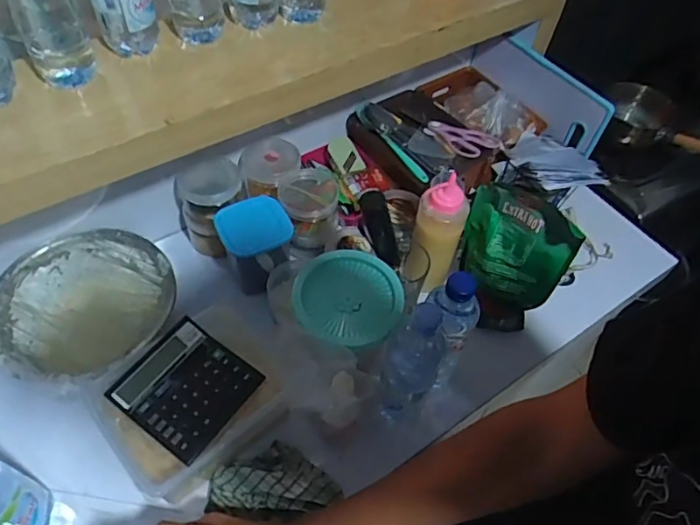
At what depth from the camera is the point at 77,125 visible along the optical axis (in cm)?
59.1

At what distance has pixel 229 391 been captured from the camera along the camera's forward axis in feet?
2.007

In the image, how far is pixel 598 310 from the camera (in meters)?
0.871

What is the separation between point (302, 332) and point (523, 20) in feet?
2.154

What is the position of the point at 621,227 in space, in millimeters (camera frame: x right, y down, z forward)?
(478, -61, 933)

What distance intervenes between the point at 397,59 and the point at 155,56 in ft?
1.065

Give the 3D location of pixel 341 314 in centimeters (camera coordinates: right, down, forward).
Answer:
(-1.0, 6.3, 64.3)

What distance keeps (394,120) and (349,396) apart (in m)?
0.517

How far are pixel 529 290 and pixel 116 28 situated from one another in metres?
0.622

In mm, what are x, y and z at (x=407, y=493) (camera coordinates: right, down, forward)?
(52, 209, 478)

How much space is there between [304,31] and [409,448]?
578 millimetres

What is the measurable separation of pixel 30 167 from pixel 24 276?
220 mm

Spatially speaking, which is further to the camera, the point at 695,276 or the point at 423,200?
the point at 695,276

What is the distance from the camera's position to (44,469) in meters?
0.651

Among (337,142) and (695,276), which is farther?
(695,276)

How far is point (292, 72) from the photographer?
2.219ft

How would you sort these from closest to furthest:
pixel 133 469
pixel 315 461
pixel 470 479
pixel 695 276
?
pixel 470 479, pixel 133 469, pixel 315 461, pixel 695 276

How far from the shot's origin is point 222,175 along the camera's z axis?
812mm

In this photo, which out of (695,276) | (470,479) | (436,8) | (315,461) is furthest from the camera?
(695,276)

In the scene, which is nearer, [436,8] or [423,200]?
[423,200]

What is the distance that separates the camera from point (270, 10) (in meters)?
0.703

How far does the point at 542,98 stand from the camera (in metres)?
0.937

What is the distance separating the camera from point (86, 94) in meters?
0.612
